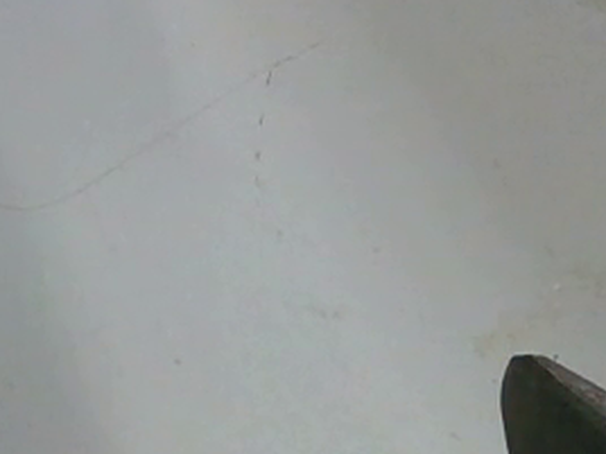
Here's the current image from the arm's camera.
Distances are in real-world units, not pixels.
1. So how far is the point at [498, 134] from the point at [319, 285]?
3.7 in
2. Quick one: depth of the point at [50, 398]?
14.8 in
3. Distance of the point at [166, 418] from the lens?
14.6 in
4. Let me check the distance from the point at [50, 398] to the point at [107, 68].
5.7 in
5. Find the depth of the point at [498, 134].
15.5 in
